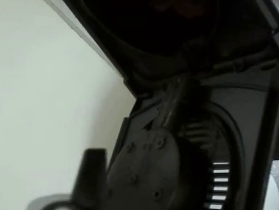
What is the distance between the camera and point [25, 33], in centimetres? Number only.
81.8
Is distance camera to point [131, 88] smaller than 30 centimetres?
no
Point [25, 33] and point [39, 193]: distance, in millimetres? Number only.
279
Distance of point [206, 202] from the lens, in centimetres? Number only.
27.1
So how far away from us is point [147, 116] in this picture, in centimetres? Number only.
37.0
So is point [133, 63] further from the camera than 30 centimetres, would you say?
yes
